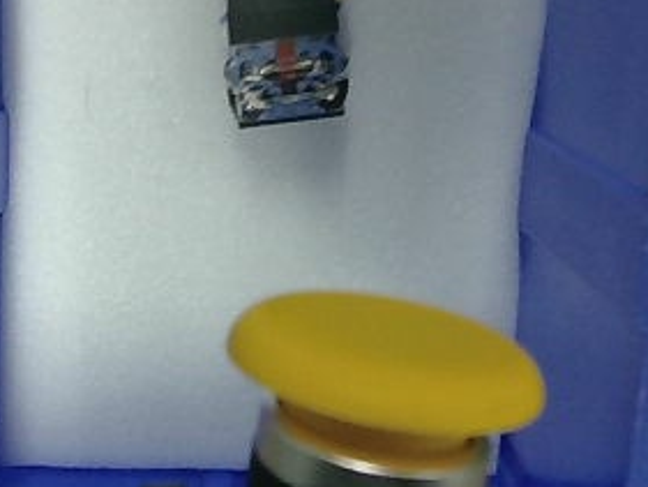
<question>What's the distance to the spot at pixel (88, 356) from the camera position? Use millimeters. Digits only.</question>
<answer>359</answer>
<question>The spot at pixel (123, 95) and the spot at pixel (623, 188): which of them is farther from the lens?</question>
<answer>spot at pixel (123, 95)</answer>
<question>What's the range from the camera to the spot at pixel (114, 176)? Use millimeters. Digits only.</question>
<answer>346</answer>
<question>What's the 3D distance the spot at pixel (623, 188) to the spot at pixel (114, 176)? Use millimeters. Digits only.</question>
<answer>163</answer>
<question>Is distance camera to the spot at pixel (35, 400) smaller than 300 millimeters?</question>
<answer>No.</answer>
<question>Estimate the camera's range to the spot at pixel (227, 391). Use millimeters. Digits only.</question>
<answer>365</answer>
